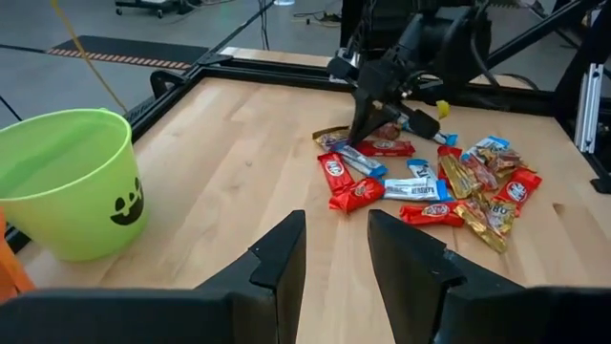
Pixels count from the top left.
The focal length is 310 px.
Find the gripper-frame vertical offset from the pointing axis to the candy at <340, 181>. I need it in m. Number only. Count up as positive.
-0.099

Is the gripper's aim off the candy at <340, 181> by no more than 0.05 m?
No.

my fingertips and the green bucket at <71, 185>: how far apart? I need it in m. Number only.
0.265

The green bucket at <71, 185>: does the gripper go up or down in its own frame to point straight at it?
down

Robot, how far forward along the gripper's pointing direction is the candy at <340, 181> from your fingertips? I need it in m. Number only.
0.303

